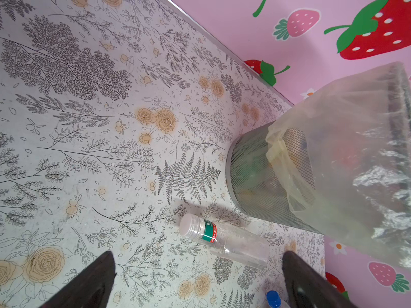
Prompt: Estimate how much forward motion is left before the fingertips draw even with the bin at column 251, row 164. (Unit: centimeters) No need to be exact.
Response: 24cm

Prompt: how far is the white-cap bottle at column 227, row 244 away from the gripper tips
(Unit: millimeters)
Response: 238mm

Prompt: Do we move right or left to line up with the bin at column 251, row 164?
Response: right

